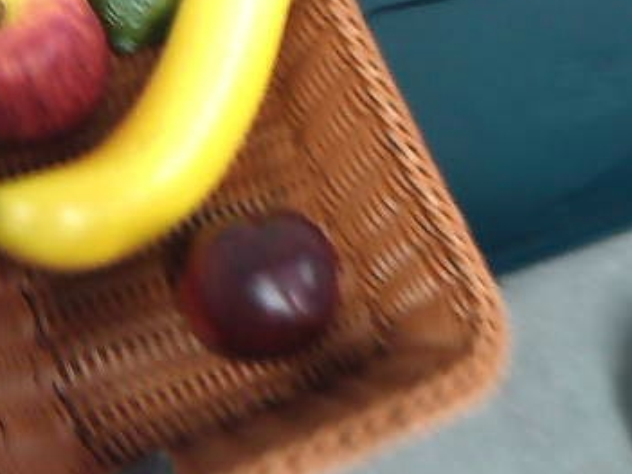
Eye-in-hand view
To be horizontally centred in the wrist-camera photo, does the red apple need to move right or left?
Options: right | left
right
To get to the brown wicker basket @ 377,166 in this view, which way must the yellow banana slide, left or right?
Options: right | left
right
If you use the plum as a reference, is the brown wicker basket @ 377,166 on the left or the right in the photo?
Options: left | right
right
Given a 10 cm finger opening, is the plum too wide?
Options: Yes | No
No
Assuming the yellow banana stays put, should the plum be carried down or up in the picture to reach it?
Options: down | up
up
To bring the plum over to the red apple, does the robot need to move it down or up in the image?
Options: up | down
up
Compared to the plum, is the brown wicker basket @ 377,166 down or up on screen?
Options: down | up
up
